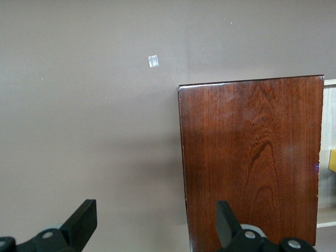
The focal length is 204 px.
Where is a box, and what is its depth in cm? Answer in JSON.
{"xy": [252, 157], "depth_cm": 37.8}
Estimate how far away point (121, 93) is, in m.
0.566
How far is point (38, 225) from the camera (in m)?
0.637
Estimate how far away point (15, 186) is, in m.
0.615
